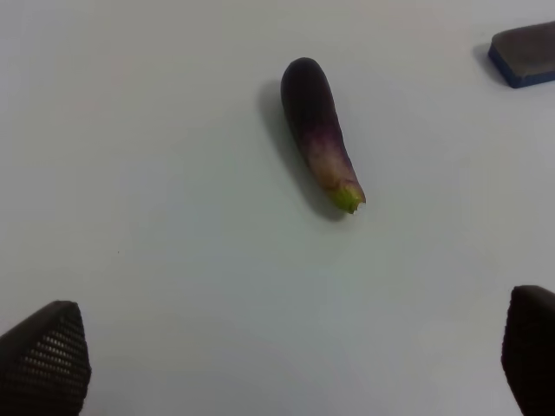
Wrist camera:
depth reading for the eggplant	16 inches
